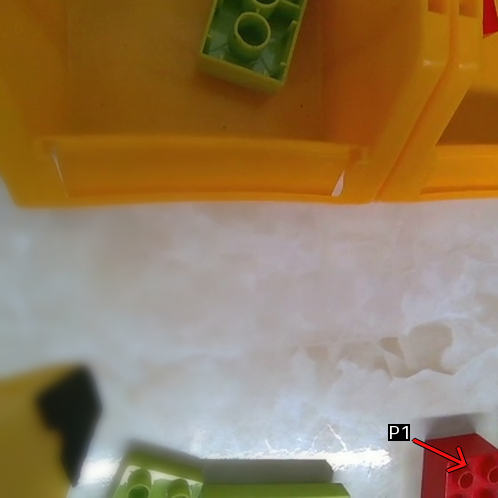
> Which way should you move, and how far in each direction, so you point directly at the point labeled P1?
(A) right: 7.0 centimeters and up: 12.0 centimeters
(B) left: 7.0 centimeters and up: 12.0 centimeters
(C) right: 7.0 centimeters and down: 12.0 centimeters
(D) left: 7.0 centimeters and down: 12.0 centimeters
(C)
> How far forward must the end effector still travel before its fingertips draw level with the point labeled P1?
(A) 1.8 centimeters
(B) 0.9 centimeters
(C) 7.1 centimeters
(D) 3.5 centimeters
(C)
